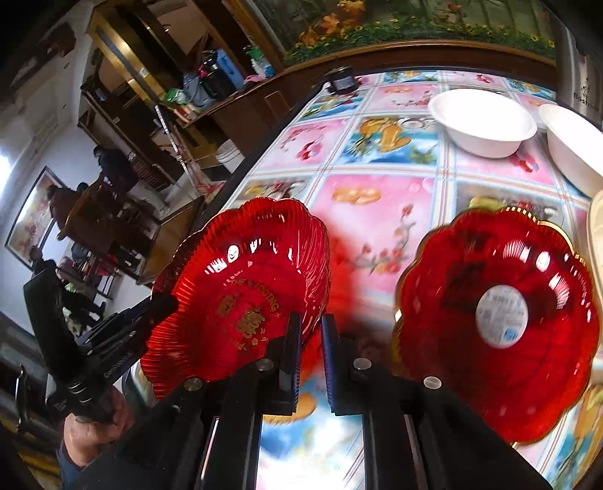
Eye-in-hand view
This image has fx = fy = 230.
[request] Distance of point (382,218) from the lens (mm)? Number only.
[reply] 202
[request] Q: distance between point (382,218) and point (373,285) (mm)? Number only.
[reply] 66
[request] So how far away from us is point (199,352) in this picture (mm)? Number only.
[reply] 201
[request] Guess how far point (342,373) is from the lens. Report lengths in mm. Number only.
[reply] 77
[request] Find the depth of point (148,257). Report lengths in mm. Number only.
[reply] 1013
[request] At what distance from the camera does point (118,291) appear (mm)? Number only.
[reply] 2260
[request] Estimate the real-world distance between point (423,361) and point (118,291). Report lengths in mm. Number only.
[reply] 3335
